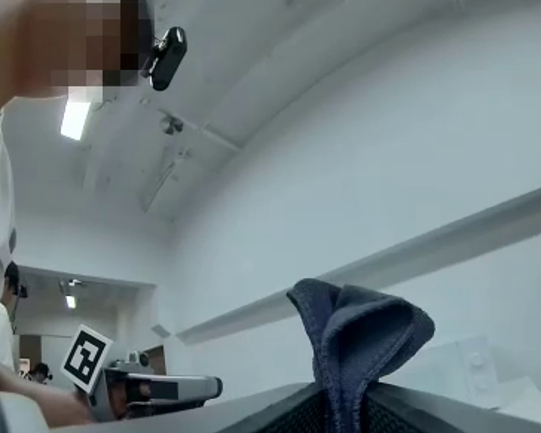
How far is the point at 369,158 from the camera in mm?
1221

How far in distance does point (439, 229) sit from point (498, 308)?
46.2 cm

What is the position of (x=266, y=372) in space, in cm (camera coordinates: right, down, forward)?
(-9.8, 118.5, 151.1)

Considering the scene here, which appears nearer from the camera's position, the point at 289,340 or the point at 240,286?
the point at 289,340

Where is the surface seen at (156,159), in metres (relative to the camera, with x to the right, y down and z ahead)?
(-1.382, -0.703, 2.824)

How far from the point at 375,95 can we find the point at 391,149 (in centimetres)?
49.8

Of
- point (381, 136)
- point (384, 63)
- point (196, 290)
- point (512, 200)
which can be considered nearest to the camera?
point (512, 200)

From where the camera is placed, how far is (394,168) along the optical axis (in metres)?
1.07

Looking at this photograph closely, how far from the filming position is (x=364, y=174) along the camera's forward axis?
3.955ft

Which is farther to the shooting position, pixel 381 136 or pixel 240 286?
pixel 240 286

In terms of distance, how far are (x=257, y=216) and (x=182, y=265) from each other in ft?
5.18

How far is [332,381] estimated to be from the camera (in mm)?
73

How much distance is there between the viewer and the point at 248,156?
2340mm

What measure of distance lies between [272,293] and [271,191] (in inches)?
31.53

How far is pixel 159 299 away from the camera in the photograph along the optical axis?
2.90m

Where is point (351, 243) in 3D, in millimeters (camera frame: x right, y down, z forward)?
(418, 132, 1122)

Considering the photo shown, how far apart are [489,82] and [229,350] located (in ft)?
9.23

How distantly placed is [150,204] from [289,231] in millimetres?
2529

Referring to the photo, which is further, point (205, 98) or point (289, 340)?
point (205, 98)

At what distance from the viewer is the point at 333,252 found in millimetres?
1194

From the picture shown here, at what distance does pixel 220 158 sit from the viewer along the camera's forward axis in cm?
269.4

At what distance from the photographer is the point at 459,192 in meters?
0.77

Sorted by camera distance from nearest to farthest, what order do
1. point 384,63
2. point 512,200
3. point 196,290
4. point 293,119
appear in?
point 512,200, point 384,63, point 293,119, point 196,290
